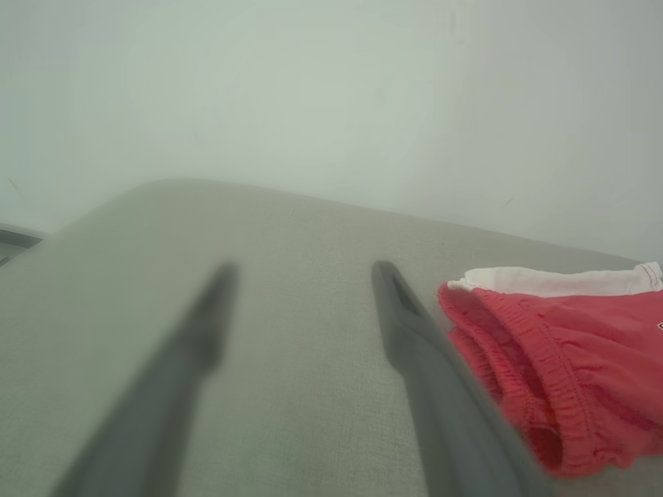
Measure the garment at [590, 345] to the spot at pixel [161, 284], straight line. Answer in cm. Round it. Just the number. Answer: 30
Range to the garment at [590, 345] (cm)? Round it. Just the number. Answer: 20
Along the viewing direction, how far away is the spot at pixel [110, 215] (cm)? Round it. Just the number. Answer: 37
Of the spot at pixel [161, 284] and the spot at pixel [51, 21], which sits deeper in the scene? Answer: spot at pixel [51, 21]
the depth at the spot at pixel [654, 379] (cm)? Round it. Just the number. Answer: 20
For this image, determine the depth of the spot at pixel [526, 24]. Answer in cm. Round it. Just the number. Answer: 51
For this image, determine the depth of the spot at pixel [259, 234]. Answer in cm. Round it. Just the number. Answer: 35
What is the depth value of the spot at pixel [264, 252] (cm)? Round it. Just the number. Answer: 32
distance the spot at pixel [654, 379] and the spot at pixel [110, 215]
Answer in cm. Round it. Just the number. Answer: 49
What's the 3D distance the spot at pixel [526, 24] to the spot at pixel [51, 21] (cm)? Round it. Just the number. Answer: 78
